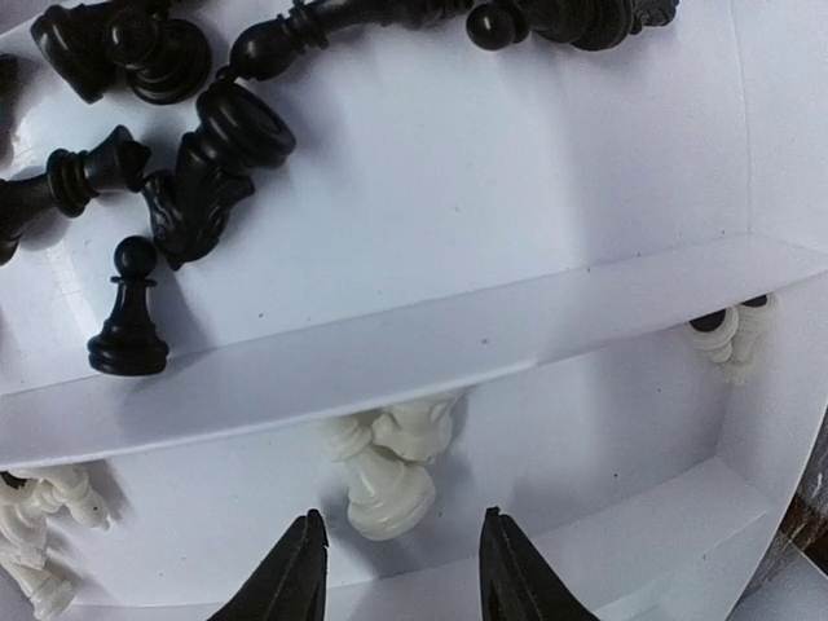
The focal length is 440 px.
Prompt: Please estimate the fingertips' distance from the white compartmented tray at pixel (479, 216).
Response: 3 in

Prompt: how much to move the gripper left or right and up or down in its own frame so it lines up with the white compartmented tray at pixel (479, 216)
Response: right: 1 in; up: 3 in

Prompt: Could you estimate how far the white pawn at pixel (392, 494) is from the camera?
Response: 3 in

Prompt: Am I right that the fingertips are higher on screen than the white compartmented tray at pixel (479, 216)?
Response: no

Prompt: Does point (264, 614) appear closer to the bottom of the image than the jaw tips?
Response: yes

